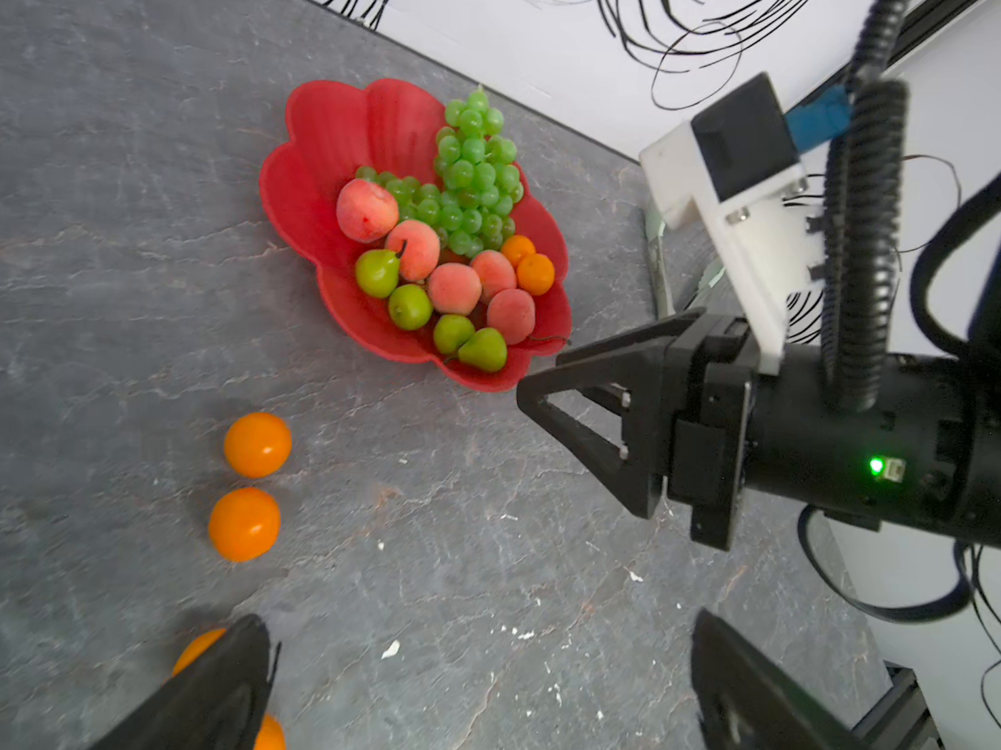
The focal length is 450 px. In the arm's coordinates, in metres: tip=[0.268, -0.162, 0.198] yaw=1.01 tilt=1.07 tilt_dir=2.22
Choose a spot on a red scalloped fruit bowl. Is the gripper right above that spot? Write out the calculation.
Red scalloped fruit bowl: pixel (329, 140)
Spot straight below the gripper: (283, 631)
Error right in the picture ~ -0.033 m (measured parallel to the ground, though from here the point appears right of the landing spot)
Error up in the picture ~ 0.301 m
Picture right, in the arm's axes = (cos(yaw), sin(yaw)) = (cos(1.01), sin(1.01)) = (0.532, 0.847)
Picture up, in the arm's axes = (-sin(yaw), cos(yaw)) = (-0.847, 0.532)
Move = error right * picture right + error up * picture up = -0.033 * (0.532, 0.847) + 0.301 * (-0.847, 0.532) = (-0.273, 0.132) m
New position = tip + move = (0.268, -0.162) + (-0.273, 0.132) = (-0.005, -0.030) m
Distance to move = sqrt((-0.273)**2 + 0.132**2) = 0.303 m
Lined up (within 0.02 m)? 0.303 >= 0.02, so no
